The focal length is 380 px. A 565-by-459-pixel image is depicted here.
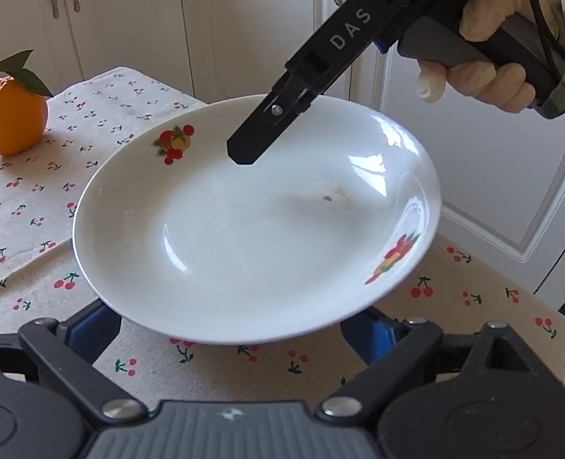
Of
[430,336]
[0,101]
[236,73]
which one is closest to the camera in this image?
[430,336]

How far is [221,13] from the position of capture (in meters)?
0.929

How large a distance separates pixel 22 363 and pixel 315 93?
0.471ft

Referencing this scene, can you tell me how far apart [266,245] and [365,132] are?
0.084m

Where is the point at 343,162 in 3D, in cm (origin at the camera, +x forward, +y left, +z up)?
(20.4, -3.4, 3.7)

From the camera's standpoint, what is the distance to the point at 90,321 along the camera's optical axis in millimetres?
108

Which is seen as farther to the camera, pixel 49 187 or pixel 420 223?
pixel 49 187

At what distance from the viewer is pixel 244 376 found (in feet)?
0.568

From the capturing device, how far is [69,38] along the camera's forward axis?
811 millimetres

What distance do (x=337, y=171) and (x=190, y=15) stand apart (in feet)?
3.549

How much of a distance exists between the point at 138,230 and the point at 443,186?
73.7 cm

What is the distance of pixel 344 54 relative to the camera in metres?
0.138

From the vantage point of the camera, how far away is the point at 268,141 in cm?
16.9

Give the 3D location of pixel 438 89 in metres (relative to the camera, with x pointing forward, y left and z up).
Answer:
(0.189, -0.091, 0.077)

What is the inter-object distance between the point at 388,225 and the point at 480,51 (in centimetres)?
11.4

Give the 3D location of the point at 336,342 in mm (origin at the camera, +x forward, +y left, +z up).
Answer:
(188, -29, -58)

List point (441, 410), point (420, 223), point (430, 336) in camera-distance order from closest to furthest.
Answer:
point (441, 410), point (430, 336), point (420, 223)

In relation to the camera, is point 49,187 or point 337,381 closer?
point 337,381

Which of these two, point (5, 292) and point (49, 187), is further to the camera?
point (49, 187)

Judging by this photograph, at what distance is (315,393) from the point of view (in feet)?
0.550

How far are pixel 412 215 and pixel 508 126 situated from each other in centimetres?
59.5

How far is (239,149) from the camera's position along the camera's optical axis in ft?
0.562

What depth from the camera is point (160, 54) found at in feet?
3.485
